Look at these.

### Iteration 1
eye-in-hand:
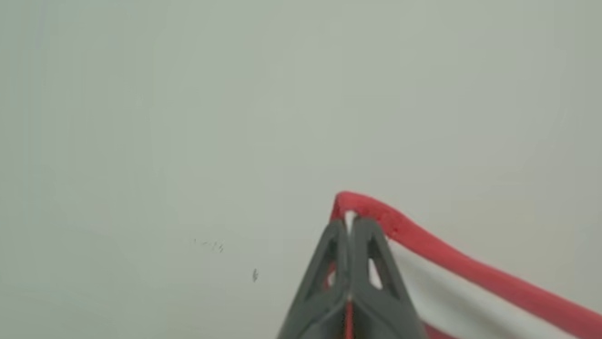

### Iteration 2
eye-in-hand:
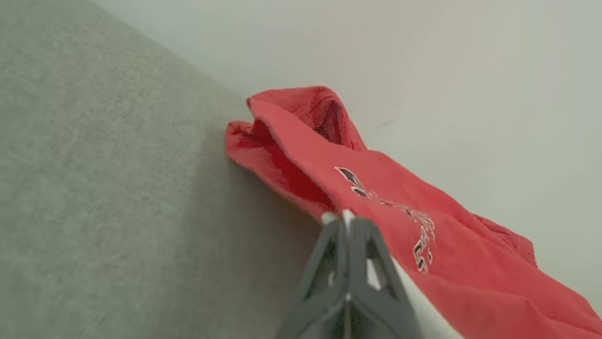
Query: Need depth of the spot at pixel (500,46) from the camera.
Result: 44.6 centimeters
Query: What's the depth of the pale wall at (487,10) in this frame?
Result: 42.6 centimeters
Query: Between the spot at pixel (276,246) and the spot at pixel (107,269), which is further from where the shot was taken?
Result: the spot at pixel (276,246)
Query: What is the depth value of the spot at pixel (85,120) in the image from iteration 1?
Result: 39.6 centimeters
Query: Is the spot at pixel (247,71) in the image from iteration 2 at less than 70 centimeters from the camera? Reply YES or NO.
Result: YES
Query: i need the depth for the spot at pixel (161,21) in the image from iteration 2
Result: 41.5 centimeters
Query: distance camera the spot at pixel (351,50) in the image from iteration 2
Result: 44.1 centimeters
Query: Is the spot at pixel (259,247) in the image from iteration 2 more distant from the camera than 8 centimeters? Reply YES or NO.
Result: YES
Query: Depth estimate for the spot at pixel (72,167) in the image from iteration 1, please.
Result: 39.3 centimeters
